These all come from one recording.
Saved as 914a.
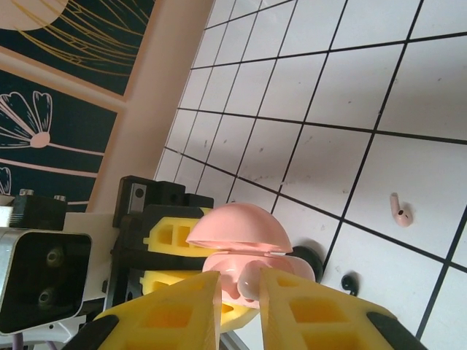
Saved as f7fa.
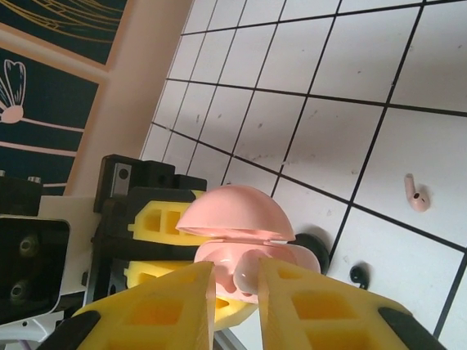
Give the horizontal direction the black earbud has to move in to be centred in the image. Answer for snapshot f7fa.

left

